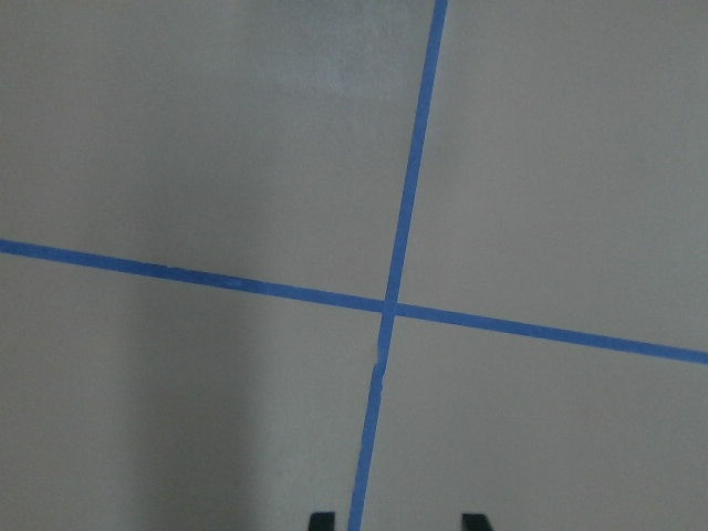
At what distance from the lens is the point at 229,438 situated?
0.390m

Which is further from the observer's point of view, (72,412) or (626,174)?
(626,174)

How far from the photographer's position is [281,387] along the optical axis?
39.3 cm

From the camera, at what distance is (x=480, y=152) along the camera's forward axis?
1.341 feet

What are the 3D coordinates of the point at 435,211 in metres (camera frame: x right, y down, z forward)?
(0.063, -0.041, 0.405)

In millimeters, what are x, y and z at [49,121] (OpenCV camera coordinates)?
(-228, -106, 380)

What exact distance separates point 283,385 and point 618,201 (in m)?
0.308

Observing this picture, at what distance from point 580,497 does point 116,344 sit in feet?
1.261

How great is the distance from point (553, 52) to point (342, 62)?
0.173 m

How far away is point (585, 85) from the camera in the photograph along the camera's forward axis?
417 millimetres

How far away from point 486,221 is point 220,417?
0.257 meters

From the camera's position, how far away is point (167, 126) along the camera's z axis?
388 mm

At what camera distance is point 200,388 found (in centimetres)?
38.8

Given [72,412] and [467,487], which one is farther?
[467,487]

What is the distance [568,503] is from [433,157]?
0.982 feet

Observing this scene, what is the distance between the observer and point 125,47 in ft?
1.267

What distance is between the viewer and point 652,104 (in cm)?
42.2

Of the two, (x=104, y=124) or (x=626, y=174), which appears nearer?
(x=104, y=124)

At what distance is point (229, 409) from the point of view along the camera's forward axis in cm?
39.0

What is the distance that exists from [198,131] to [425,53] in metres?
0.188

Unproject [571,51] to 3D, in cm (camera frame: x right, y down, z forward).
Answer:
(17.6, -17.3, 41.7)
